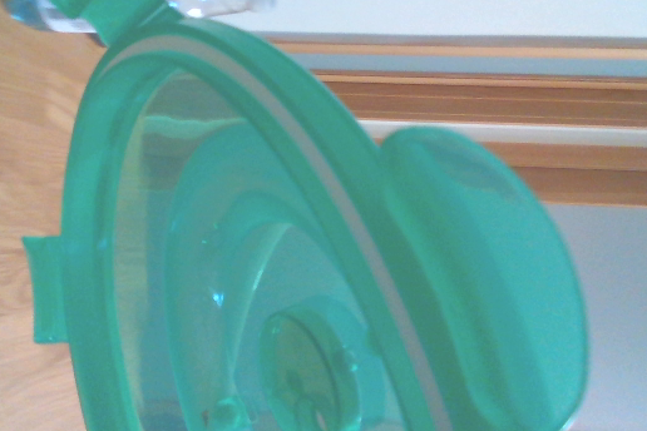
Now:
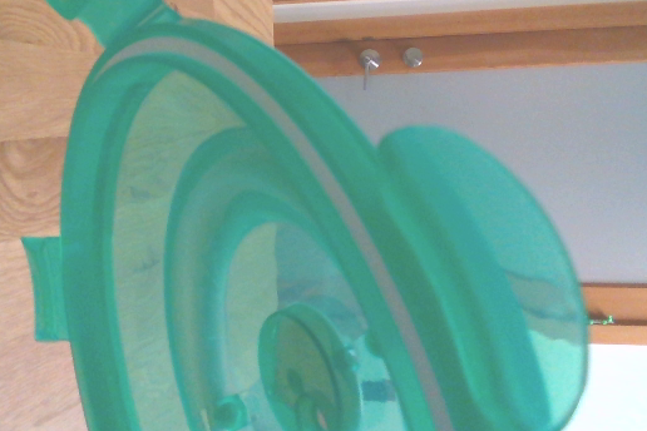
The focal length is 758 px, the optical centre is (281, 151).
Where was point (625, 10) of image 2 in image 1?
[547, 150]
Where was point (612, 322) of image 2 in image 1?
out of view
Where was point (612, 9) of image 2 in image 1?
[535, 148]
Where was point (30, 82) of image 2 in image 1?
out of view
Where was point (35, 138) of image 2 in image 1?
out of view
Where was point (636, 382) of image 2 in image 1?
out of view
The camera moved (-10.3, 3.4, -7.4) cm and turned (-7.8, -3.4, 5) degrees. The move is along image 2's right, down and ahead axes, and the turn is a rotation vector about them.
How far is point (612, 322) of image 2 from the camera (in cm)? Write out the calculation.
In image 1: out of view, so can't triangulate
Depth ~ 216.9 cm
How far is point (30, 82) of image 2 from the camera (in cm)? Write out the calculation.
In image 1: out of view, so can't triangulate
Depth ~ 41.7 cm
